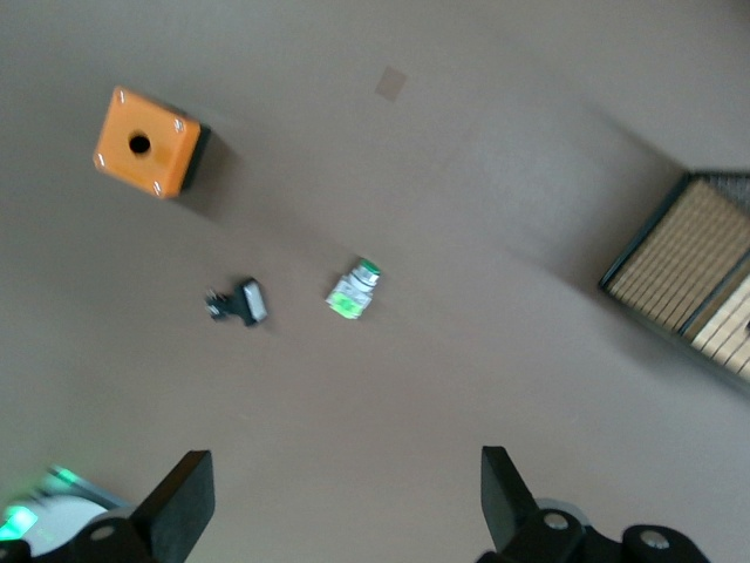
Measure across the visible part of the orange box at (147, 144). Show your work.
Physical size ≈ 8.1 cm
Edge pixels: (131, 183), (164, 107)
Apparent size = √((164 − 131)² + (183 − 107)²) = 83 px
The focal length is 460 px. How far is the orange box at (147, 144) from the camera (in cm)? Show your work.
Distance from the camera = focal length × physical size / apparent size = 460 × 8.1 / 83 = 44.9 cm
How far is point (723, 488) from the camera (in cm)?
59.7
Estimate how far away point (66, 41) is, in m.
0.46
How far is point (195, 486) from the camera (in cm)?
13.5
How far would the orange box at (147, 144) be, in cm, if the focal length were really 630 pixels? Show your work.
Distance from the camera = focal length × physical size / apparent size = 630 × 8.1 / 83 = 61.5 cm
